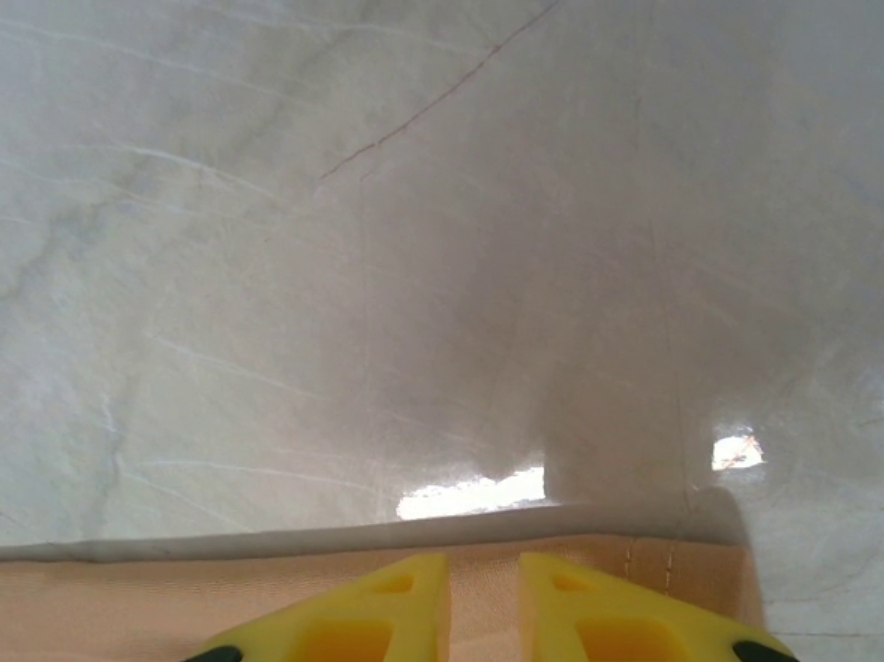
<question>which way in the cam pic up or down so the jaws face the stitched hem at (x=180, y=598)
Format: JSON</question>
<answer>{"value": "down"}</answer>
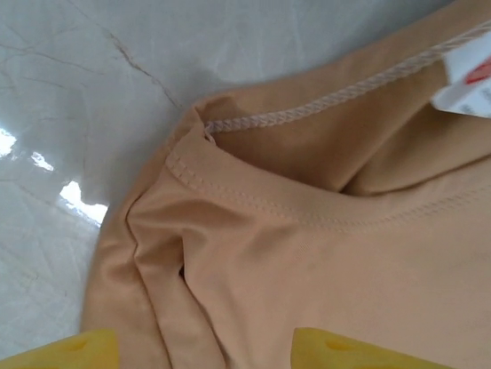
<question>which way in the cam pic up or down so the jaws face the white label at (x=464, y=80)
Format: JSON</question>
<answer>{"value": "up"}</answer>
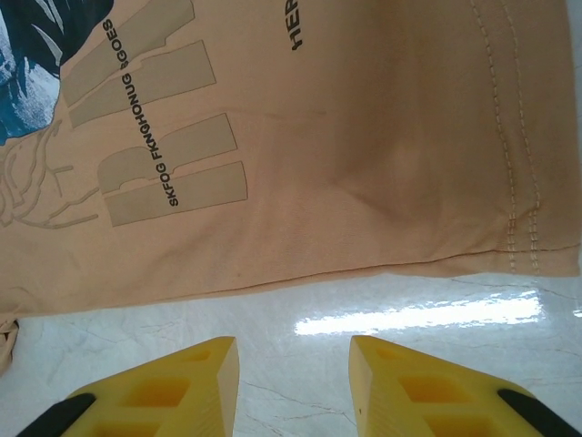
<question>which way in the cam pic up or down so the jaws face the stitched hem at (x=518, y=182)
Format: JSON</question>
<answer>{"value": "up"}</answer>
